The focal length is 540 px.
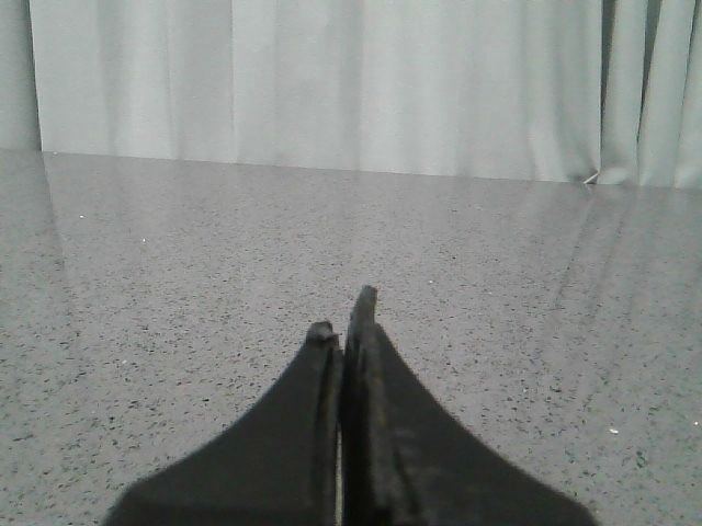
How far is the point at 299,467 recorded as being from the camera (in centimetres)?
6.1

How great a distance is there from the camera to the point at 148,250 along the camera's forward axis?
17.92 inches

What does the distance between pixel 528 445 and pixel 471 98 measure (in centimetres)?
58.0

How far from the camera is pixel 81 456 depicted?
0.229 meters

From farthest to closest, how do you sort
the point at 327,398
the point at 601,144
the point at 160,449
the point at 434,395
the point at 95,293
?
the point at 601,144
the point at 95,293
the point at 434,395
the point at 160,449
the point at 327,398

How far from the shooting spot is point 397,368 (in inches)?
3.64

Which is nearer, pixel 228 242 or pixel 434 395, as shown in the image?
pixel 434 395

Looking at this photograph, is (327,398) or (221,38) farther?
(221,38)

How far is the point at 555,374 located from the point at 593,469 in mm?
74

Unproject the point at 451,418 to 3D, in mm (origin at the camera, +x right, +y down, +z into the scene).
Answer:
(14, 26, 78)

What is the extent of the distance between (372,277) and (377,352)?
323mm

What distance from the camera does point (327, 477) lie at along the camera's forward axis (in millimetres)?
70

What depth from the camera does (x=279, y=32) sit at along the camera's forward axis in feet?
2.380

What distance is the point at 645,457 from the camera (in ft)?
0.795

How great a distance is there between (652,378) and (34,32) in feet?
2.732

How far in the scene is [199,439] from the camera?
241 mm

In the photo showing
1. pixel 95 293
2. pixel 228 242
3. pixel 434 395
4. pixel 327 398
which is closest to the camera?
pixel 327 398

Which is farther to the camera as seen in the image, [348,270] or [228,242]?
[228,242]

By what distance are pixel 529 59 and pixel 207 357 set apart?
0.606 meters

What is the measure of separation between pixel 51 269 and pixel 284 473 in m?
0.414

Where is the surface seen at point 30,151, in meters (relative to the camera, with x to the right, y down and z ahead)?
(-0.477, -0.129, 0.805)

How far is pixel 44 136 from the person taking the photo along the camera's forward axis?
800mm

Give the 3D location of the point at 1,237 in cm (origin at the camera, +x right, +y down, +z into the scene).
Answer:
(-30.4, -0.1, 47.1)
